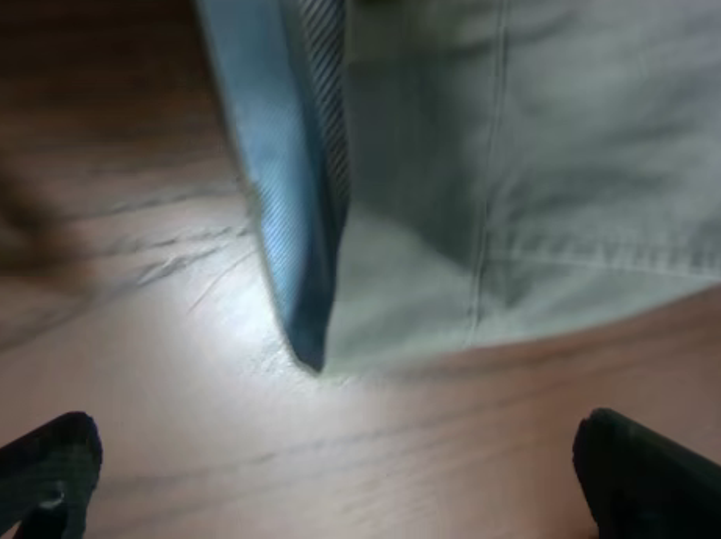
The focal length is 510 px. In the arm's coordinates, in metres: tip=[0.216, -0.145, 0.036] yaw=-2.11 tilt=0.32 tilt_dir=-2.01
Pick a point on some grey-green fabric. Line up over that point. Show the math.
Grey-green fabric: at (591, 114)
Where the gripper would land: (279, 313)
Error right in the image ≈ 0.090 m
Error up in the image ≈ 0.049 m
Image right, in the arm's axes = (cos(yaw), sin(yaw)) = (cos(-2.11), sin(-2.11)) = (-0.513, -0.858)
Image up, in the arm's axes = (-sin(yaw), cos(yaw)) = (0.858, -0.513)
Move = error right × image right + error up × image up = 0.090 × (-0.513, -0.858) + 0.049 × (0.858, -0.513) = (-0.004, -0.102) m
Target = tip + move = (0.216, -0.145) + (-0.004, -0.102) = (0.212, -0.247) m
Length of the move = √((-0.004)² + (-0.102)²) = 0.102 m
Lined up to begin with (within 0.02 m)? 0.102 ≥ 0.02, so no
